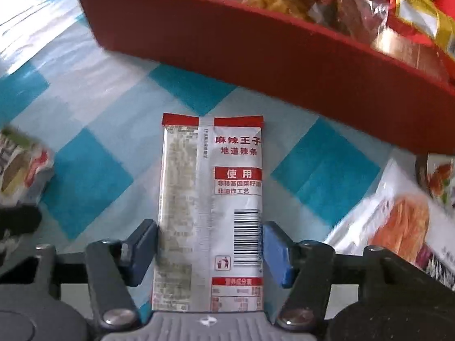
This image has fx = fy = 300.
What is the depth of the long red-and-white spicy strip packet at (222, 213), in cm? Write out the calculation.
True size ≈ 5.0 cm
Edges: (158, 212), (261, 215)
Size in pixels = √((261 - 158)² + (215 - 212)²) = 103 px
Depth = focal length · true size / size in pixels = 300 · 5.0 / 103 = 14.6 cm
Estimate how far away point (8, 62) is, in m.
0.222
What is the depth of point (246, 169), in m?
0.152
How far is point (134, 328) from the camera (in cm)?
5.5
